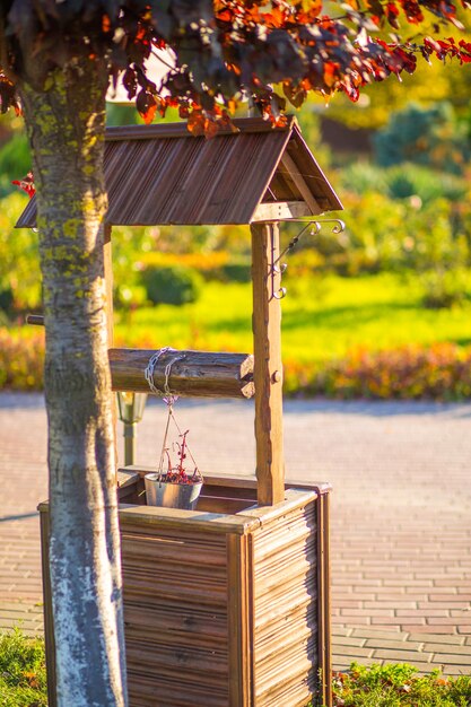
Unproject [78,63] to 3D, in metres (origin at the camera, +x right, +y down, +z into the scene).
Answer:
(-0.42, -0.78, 5.84)

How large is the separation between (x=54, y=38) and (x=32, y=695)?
12.5ft

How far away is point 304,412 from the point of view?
20328mm

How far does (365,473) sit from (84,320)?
33.6ft

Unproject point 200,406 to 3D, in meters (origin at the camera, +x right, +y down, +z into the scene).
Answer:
(-0.34, 0.51, 21.09)

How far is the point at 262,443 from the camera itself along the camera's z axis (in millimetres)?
7547

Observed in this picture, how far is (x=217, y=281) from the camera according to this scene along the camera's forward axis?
3806cm

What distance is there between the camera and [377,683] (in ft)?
28.5

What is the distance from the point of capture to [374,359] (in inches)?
857

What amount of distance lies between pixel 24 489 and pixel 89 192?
31.6 feet

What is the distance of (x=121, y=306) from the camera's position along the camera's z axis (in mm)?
29156

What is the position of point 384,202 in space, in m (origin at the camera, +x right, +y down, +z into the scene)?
(2.48, -2.50, 36.03)

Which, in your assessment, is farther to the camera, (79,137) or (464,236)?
(464,236)

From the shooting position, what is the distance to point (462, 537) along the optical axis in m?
13.0

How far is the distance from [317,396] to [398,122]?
169ft

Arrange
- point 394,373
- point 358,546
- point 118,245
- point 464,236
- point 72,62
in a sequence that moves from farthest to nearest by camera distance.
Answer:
point 464,236, point 118,245, point 394,373, point 358,546, point 72,62

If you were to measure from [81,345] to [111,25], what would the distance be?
95cm

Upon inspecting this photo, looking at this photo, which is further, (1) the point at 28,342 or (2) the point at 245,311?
(2) the point at 245,311

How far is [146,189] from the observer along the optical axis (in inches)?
295

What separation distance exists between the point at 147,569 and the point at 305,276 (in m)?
25.0

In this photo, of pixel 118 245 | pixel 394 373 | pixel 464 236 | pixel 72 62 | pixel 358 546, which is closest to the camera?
pixel 72 62

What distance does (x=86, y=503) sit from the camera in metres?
6.02

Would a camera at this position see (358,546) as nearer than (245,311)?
Yes
